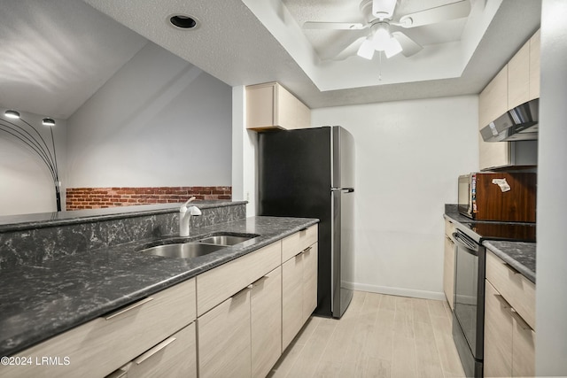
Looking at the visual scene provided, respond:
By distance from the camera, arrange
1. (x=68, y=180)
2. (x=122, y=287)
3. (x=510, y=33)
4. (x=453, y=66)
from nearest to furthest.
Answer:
1. (x=122, y=287)
2. (x=510, y=33)
3. (x=453, y=66)
4. (x=68, y=180)

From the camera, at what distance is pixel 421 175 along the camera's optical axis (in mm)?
3002

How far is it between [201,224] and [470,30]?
2473 millimetres

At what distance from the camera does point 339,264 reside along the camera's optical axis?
2557 mm

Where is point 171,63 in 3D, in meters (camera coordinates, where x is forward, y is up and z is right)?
(3.60, 1.62, -1.44)

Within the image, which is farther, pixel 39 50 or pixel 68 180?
pixel 68 180

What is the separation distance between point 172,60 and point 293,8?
7.06ft

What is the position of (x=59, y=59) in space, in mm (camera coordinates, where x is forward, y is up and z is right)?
(3475, 1603, -2773)

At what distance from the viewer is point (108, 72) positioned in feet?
13.0

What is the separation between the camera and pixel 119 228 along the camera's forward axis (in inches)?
56.1

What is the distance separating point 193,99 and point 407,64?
7.95 ft

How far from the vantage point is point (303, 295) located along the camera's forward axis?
7.12 ft

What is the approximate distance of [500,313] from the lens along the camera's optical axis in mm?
1302

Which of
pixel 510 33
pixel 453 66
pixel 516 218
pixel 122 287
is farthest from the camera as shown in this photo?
pixel 453 66

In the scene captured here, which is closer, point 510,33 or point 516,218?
point 510,33

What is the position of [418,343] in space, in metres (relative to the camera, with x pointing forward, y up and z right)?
(2.12, -1.17, 1.02)

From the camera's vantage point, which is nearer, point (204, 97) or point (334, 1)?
point (334, 1)

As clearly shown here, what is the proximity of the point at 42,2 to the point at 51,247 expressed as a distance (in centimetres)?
309

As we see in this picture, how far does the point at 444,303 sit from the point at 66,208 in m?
5.33

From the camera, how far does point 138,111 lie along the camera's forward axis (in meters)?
3.82

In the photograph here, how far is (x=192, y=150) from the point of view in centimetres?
346

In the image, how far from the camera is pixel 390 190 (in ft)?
10.2

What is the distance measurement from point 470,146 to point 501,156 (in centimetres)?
73
